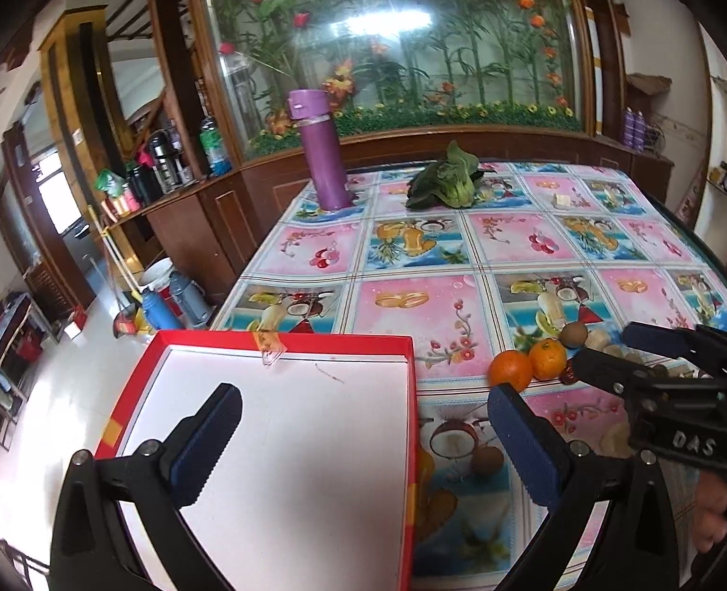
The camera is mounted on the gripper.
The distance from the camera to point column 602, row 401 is 16.0 cm.
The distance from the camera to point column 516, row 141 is 105.1 cm.
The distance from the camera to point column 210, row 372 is 24.1 cm.
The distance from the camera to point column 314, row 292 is 32.8 cm.
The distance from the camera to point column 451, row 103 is 106.8 cm.
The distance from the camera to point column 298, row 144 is 120.5 cm.
